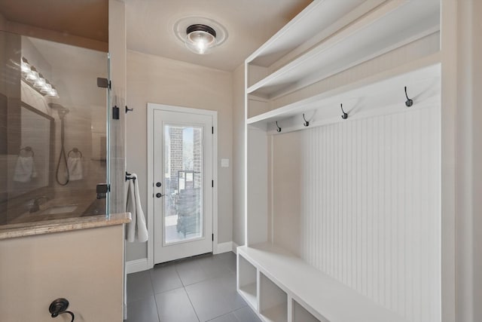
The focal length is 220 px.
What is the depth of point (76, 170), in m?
1.704
